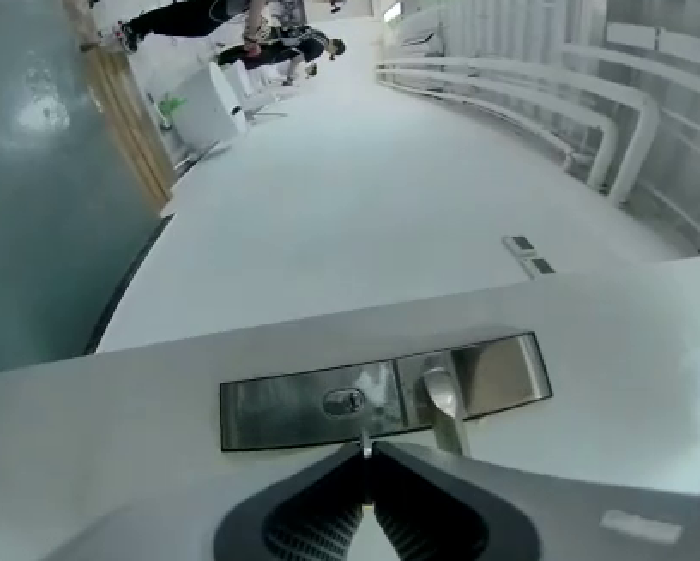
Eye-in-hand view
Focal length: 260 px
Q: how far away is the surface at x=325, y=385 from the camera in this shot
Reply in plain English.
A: The camera sees the surface at x=325, y=385 at a depth of 21.9 centimetres.
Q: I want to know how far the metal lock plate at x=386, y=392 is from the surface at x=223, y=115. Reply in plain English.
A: A straight line from the metal lock plate at x=386, y=392 to the surface at x=223, y=115 would be 259.4 centimetres long.
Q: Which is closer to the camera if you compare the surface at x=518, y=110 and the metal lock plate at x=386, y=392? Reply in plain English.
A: Of the surface at x=518, y=110 and the metal lock plate at x=386, y=392, the camera is closer to the metal lock plate at x=386, y=392.
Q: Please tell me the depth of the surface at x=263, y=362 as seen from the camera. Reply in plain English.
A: The range from the camera to the surface at x=263, y=362 is 24.0 centimetres.
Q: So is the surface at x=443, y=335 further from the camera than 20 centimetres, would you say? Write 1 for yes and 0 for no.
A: 1
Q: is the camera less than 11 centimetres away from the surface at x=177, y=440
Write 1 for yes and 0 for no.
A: 0
